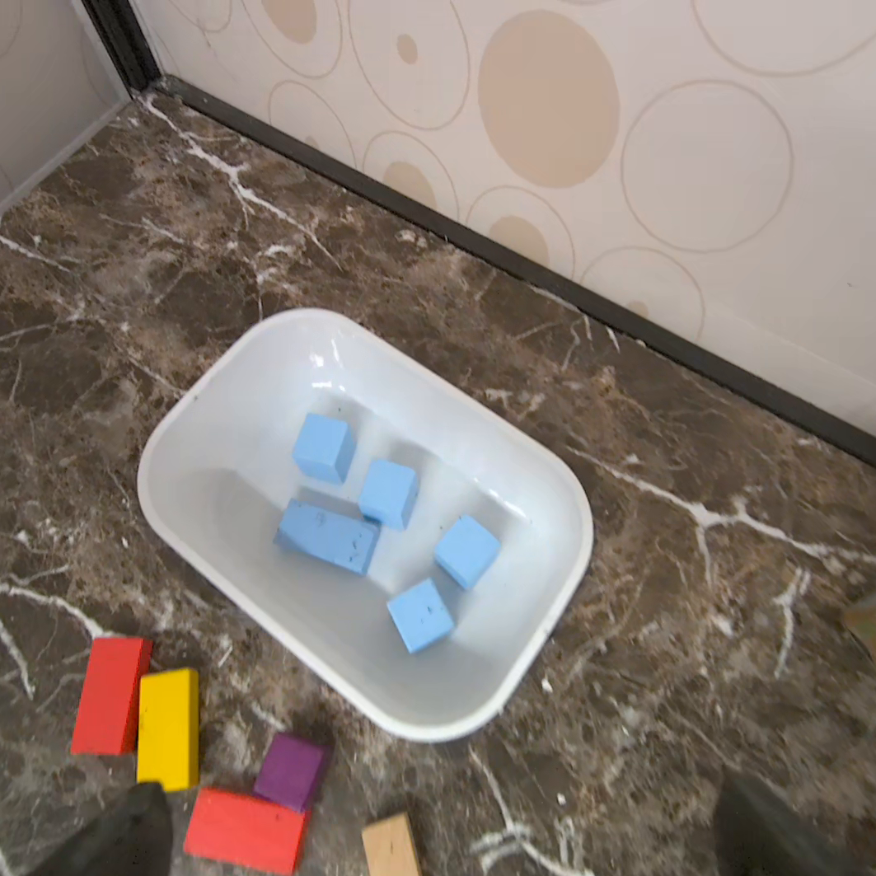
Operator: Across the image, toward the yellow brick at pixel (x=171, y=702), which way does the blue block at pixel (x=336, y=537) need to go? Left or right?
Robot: left
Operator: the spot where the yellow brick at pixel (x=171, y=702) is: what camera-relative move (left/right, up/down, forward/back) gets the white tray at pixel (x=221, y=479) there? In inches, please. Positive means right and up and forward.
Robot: (-0.2, -4.8, -2.4)
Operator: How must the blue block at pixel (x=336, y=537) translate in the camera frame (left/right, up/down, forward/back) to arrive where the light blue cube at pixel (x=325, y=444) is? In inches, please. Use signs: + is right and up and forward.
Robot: (-0.3, 2.2, 0.3)
